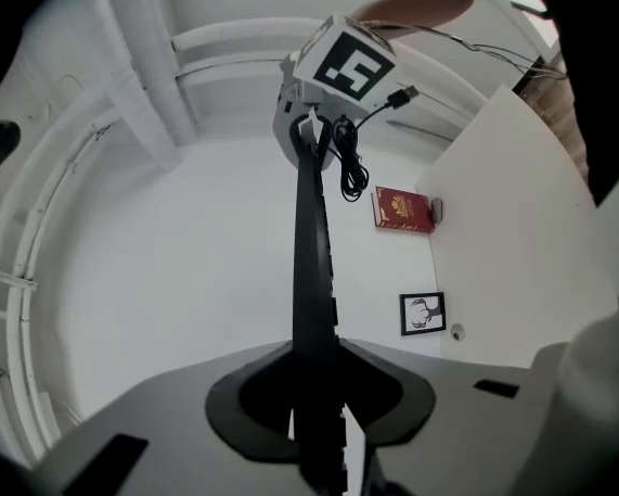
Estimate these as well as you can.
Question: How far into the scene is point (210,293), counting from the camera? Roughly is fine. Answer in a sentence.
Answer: The camera sees point (210,293) at a depth of 19 inches.

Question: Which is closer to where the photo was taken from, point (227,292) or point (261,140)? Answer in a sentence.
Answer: Of point (227,292) and point (261,140), the one in front from the camera's view is point (227,292).

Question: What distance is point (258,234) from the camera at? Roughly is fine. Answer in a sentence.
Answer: The scene depth at point (258,234) is 23 inches.

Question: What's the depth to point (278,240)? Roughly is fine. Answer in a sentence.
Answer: Point (278,240) is at a depth of 23 inches.

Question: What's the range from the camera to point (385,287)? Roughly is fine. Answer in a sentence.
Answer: Point (385,287) sits 22 inches from the camera.

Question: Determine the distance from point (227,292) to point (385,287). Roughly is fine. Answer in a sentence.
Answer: From point (227,292) to point (385,287) it is 22 inches.

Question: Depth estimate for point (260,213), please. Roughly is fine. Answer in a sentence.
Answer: The scene depth at point (260,213) is 24 inches.

